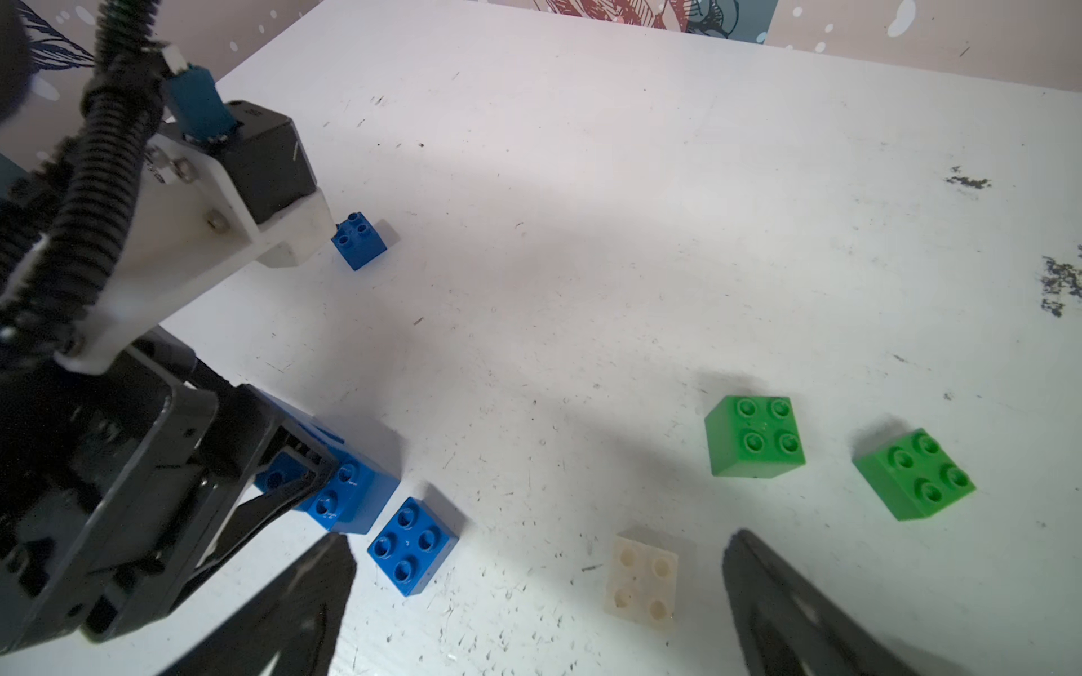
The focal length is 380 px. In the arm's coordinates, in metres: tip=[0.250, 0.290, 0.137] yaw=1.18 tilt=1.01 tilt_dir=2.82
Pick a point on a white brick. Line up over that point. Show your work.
White brick: at (643, 576)
Spot straight below the gripper: (567, 565)
Offset right in the image ~ 0.038 m
Offset up in the image ~ -0.005 m
Image right, in the arm's axes = (cos(yaw), sin(yaw)) = (cos(1.18), sin(1.18)) = (0.381, 0.925)
Image up, in the arm's axes = (-sin(yaw), cos(yaw)) = (-0.925, 0.381)
Move = offset right * image right + offset up * image up = 0.038 * (0.381, 0.925) + (-0.005) * (-0.925, 0.381) = (0.019, 0.033) m
New position = tip + move = (0.250, 0.290) + (0.019, 0.033) = (0.269, 0.323) m
Distance to move = sqrt(0.019**2 + 0.033**2) = 0.038 m
Lined up before moving (within 0.02 m)? 0.038 >= 0.02, so no
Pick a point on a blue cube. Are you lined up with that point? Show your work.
Blue cube: at (412, 545)
Spot straight below the gripper: (567, 565)
Offset right in the image ~ -0.078 m
Offset up in the image ~ 0.008 m
Image right, in the arm's axes = (cos(yaw), sin(yaw)) = (cos(1.18), sin(1.18)) = (0.381, 0.925)
Image up, in the arm's axes = (-sin(yaw), cos(yaw)) = (-0.925, 0.381)
Move = offset right * image right + offset up * image up = -0.078 * (0.381, 0.925) + 0.008 * (-0.925, 0.381) = (-0.037, -0.069) m
New position = tip + move = (0.250, 0.290) + (-0.037, -0.069) = (0.213, 0.221) m
Distance to move = sqrt((-0.037)**2 + (-0.069)**2) = 0.078 m
Lined up (within 0.02 m)? 0.078 >= 0.02, so no
